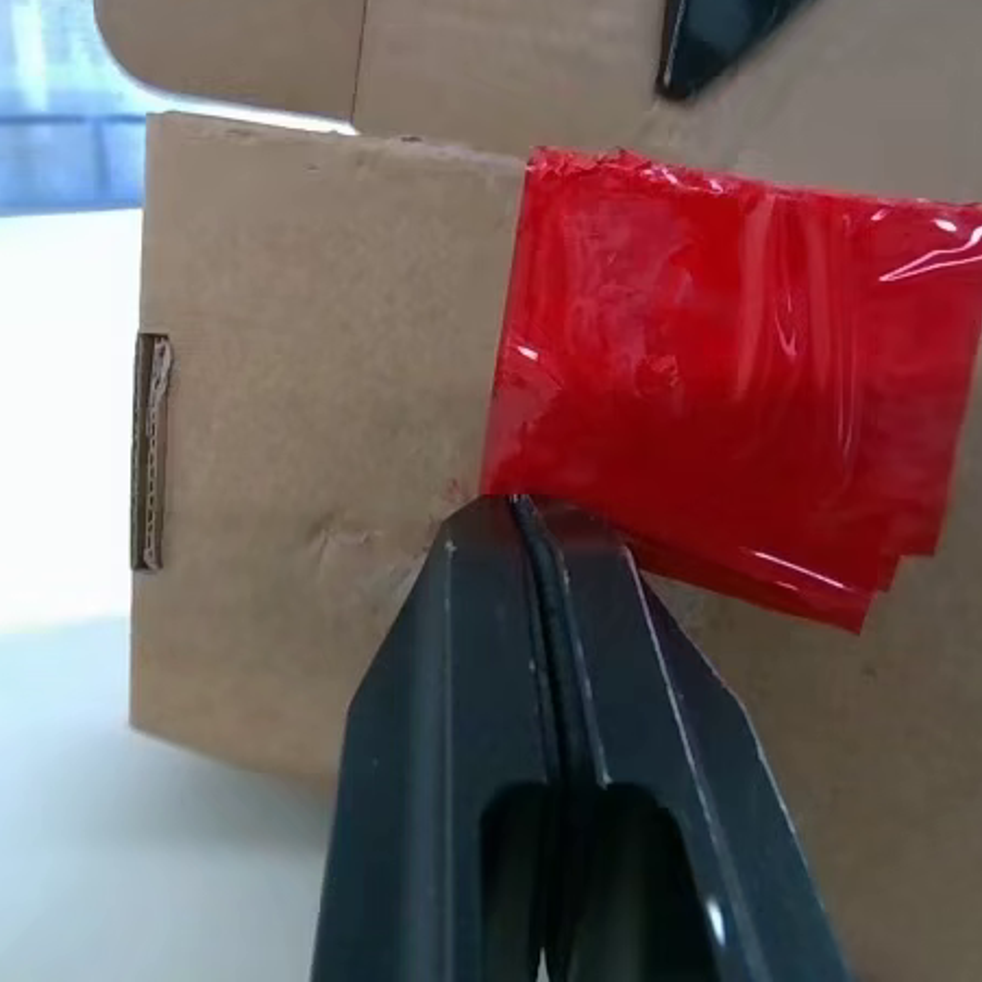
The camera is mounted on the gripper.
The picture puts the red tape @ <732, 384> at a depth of 9.0 centimetres.
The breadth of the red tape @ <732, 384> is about 4.7 centimetres.
